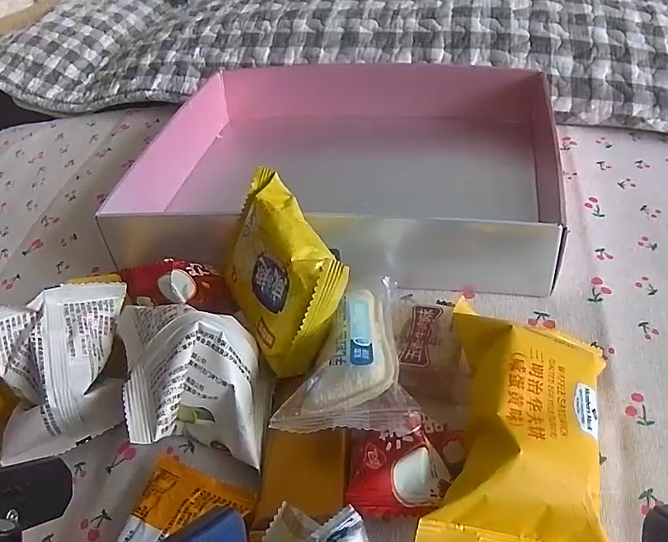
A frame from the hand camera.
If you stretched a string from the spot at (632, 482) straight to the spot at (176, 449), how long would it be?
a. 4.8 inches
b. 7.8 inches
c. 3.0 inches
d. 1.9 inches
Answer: b.
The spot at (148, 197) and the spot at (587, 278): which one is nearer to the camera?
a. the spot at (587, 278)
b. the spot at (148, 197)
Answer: a.
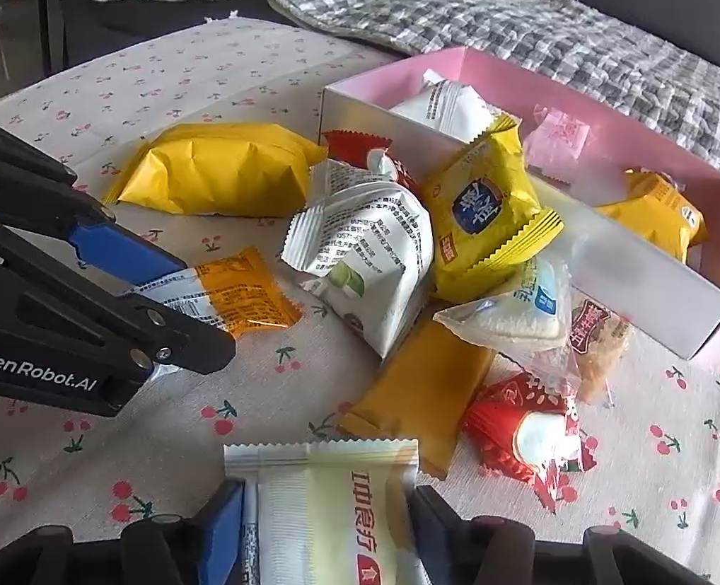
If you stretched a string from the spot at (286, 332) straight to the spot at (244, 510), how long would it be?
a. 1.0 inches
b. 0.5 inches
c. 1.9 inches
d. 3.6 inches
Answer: d.
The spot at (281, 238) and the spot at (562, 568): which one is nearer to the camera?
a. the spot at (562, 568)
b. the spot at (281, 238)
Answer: a.
